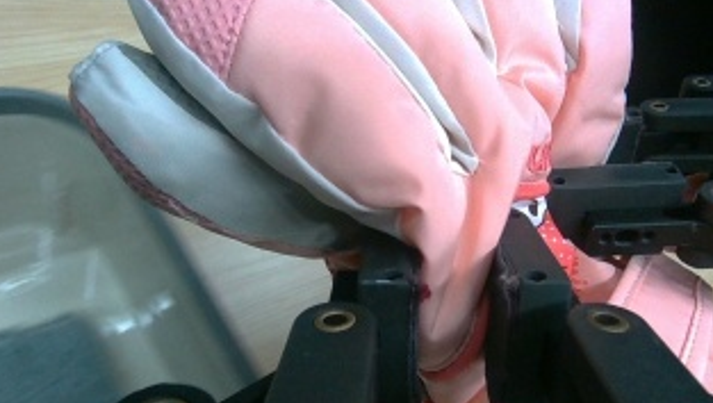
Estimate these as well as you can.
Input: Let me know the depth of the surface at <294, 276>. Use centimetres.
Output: 30.3 centimetres
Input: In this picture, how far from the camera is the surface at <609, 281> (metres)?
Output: 0.100 metres
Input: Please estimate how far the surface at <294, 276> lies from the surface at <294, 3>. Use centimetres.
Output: 24.5 centimetres
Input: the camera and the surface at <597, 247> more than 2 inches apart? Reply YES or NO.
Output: YES
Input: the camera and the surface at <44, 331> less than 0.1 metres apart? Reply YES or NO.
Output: NO
